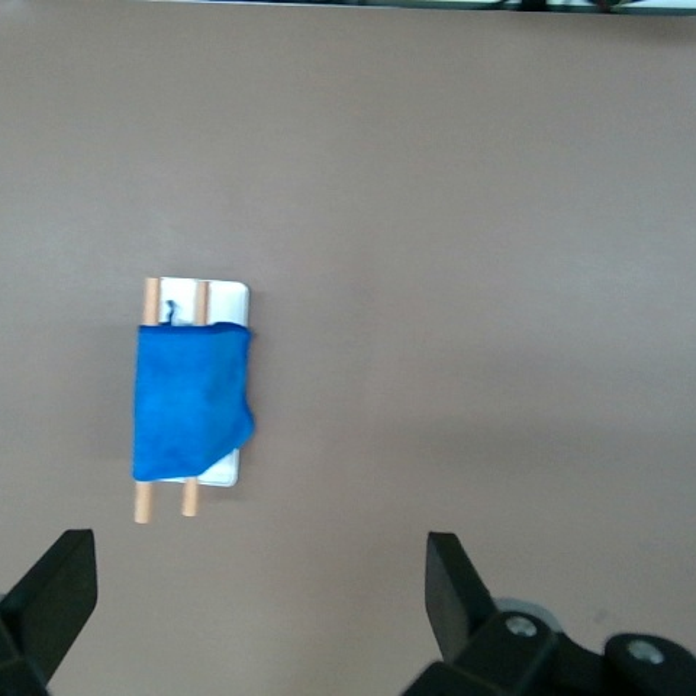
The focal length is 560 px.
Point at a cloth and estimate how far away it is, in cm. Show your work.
Location: (193, 416)
Endpoints: (189, 326), (194, 475)
Size in pixels = sqrt((194 - 189)^2 + (475 - 326)^2) = 149 px
Physical size ≈ 15.0 cm
Depth = focal length * physical size / size in pixels = 560 * 15.0 / 149 = 56.4 cm
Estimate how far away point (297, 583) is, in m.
0.68
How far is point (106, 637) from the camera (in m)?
0.70
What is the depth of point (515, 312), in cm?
64.1
